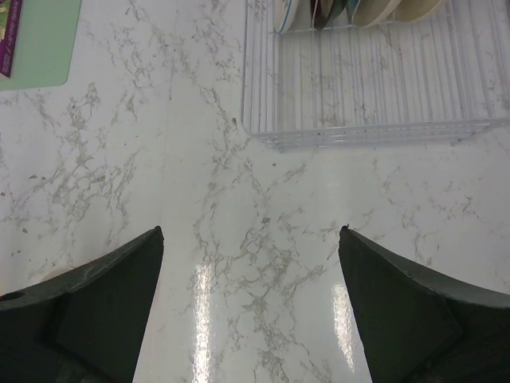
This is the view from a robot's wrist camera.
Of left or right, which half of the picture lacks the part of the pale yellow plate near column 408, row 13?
left

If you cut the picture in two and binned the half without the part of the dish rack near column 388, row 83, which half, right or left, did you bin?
left

